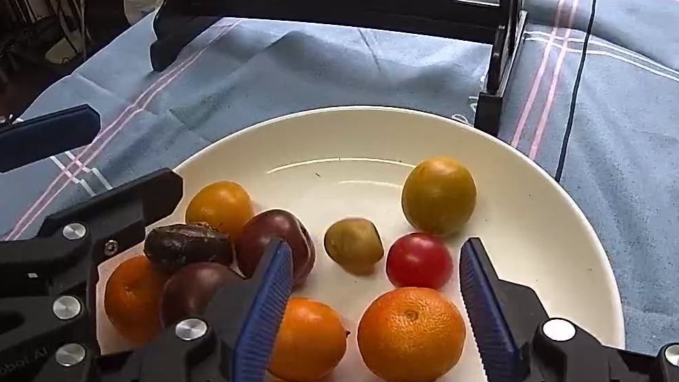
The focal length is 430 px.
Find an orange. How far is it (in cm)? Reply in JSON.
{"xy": [411, 336], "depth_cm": 14.7}
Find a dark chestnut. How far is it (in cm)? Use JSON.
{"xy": [188, 246], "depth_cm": 16.7}
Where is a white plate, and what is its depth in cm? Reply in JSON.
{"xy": [548, 196], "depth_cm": 19.6}
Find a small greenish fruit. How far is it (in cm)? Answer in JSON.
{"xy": [352, 244], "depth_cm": 19.5}
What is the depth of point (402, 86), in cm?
33.2
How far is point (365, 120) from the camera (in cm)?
25.2
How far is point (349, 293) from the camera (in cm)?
19.9
